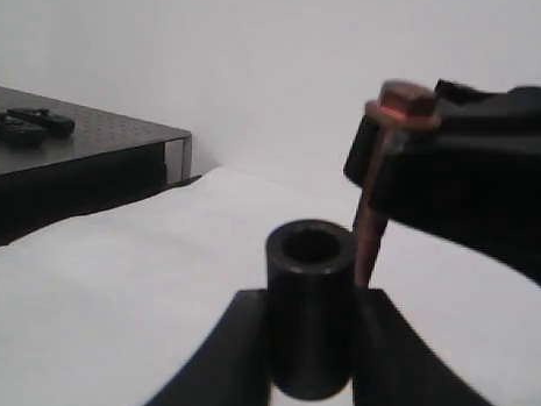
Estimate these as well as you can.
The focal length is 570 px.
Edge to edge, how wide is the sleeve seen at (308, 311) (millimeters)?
approximately 17 mm
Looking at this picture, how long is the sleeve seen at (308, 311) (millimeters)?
approximately 35 mm
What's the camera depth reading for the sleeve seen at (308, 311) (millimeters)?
approximately 105 mm
